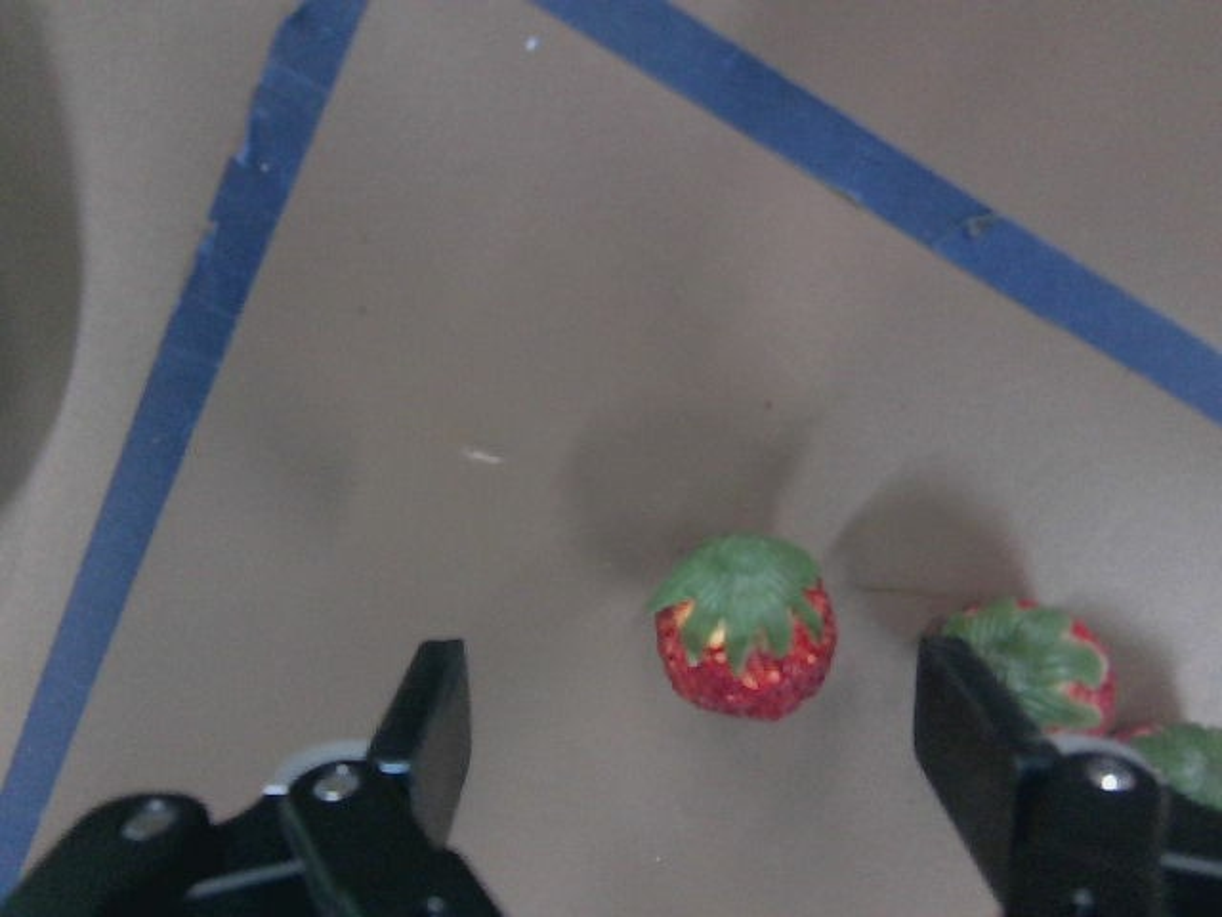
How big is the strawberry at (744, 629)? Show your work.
Physical span ≈ 3.1 cm
Edges: (720, 540), (769, 718)
Apparent span = √((769 - 720)² + (718 - 540)²) = 185 px
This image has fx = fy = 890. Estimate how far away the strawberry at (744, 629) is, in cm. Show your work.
Depth = focal length × physical span / apparent span = 890 × 3.1 / 185 = 14.9 cm
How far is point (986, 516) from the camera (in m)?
0.162
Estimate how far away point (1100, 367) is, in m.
0.149
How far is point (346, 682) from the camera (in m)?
0.179
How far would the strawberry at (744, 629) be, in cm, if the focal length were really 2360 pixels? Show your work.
Depth = focal length × physical span / apparent span = 2360 × 3.1 / 185 = 39.5 cm
